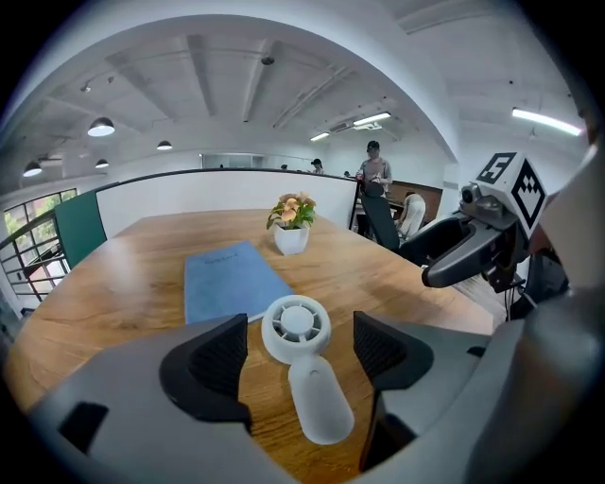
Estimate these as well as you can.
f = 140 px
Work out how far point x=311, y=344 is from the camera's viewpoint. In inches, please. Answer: That's 4.5 inches.
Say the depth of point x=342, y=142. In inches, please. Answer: I'd estimate 188.3 inches.
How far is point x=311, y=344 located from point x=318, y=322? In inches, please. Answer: approx 1.2 inches
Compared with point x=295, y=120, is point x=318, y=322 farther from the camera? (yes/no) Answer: No
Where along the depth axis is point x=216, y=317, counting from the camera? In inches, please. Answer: Its depth is about 6.2 inches.
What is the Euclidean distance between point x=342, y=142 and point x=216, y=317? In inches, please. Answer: 252.0 inches or so.
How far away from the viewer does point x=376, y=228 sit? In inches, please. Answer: Roughly 38.8 inches from the viewpoint.
